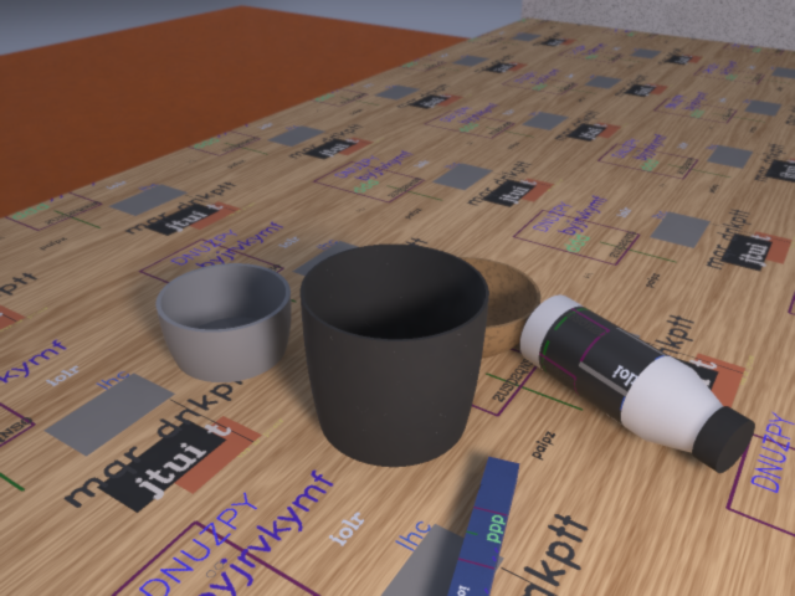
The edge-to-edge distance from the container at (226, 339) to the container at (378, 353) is 1.3 in.
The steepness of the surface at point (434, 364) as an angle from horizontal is 89 deg.
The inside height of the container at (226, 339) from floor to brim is 1.4 in.
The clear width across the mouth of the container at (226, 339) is 2.8 in.
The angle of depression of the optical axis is 32 deg.
